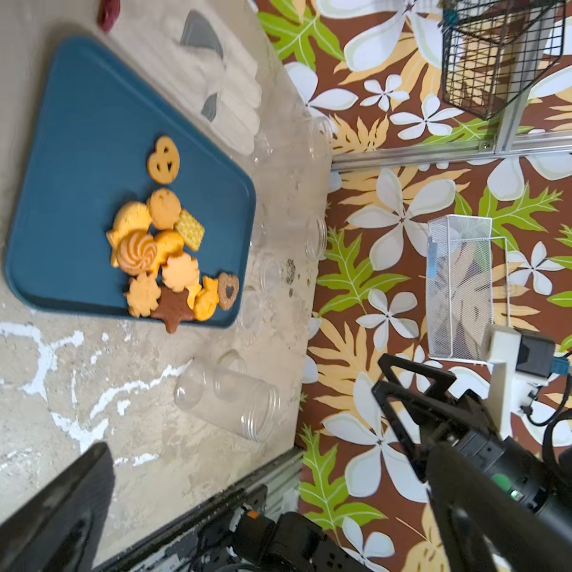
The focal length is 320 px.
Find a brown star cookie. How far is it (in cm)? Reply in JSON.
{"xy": [174, 311], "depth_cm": 36.3}
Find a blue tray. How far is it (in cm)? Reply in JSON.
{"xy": [104, 116], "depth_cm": 29.6}
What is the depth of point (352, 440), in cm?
77.4
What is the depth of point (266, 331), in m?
0.606
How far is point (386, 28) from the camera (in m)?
0.514
